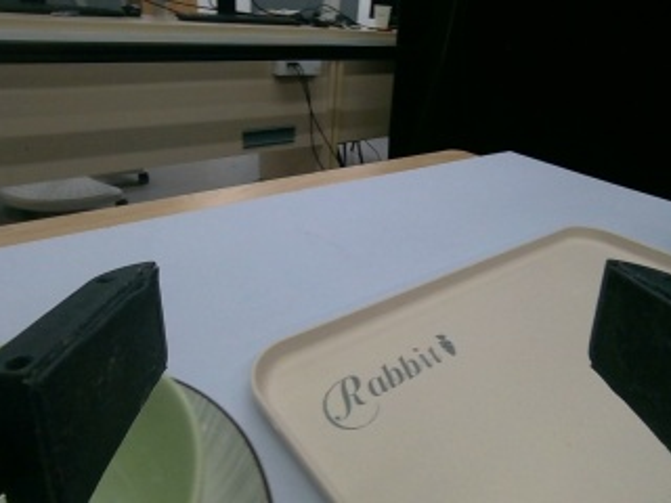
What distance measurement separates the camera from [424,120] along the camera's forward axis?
1490mm

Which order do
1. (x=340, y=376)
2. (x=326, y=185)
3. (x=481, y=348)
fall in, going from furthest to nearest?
(x=326, y=185) > (x=481, y=348) > (x=340, y=376)

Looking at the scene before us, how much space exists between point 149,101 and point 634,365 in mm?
1408

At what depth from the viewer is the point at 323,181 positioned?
59.9cm

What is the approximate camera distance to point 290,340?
0.263 meters

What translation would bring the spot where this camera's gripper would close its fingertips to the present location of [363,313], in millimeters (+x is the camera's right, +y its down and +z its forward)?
(11, 32, 181)

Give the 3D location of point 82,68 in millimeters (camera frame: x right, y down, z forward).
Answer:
(-646, -469, 1144)

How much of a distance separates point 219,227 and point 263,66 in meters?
1.170

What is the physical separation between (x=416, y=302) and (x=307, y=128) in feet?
4.606

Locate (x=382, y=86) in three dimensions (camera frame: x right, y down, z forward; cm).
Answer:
(17.6, -61.7, 170.7)

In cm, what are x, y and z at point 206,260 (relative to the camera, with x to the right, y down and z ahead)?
(-10.3, 0.7, 36.1)

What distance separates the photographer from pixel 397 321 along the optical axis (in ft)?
0.992

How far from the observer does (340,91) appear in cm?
162.0

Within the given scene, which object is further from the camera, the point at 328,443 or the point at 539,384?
the point at 539,384

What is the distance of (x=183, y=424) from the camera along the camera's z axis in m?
0.145

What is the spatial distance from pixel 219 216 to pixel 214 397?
230mm

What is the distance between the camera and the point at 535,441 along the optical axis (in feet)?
0.735

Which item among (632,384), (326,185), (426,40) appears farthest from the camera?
(426,40)

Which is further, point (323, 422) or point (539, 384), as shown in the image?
point (539, 384)

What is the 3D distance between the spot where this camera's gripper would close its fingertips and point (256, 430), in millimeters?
139

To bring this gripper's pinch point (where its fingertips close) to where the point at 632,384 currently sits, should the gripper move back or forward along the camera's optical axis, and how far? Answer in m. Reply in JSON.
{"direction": "back", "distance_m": 0.030}

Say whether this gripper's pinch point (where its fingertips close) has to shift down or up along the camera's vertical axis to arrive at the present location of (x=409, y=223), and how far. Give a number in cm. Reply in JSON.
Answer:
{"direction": "up", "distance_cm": 3.6}

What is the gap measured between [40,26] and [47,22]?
0.065 ft

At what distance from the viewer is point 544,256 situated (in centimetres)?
40.4

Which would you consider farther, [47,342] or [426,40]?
[426,40]

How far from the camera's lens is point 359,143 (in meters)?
1.783

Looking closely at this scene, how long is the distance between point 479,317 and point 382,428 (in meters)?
0.124
